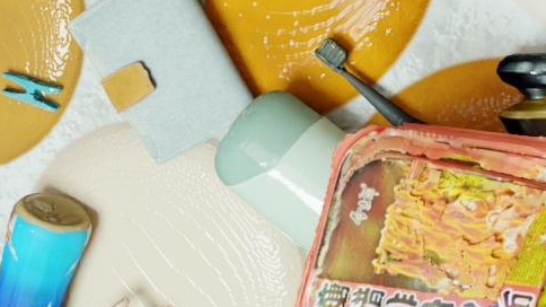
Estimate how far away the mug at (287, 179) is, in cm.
74.2
